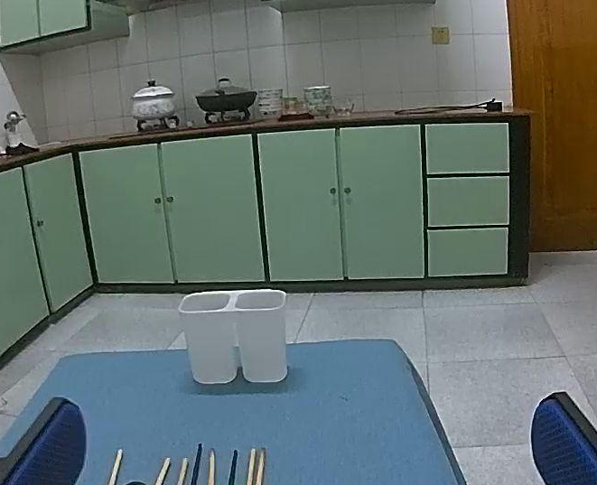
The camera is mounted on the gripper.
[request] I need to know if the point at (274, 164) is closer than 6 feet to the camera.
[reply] no
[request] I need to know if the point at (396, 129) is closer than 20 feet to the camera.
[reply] yes
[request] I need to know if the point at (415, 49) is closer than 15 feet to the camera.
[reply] yes
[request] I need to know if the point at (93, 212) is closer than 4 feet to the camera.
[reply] no
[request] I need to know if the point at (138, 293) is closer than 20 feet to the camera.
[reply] yes
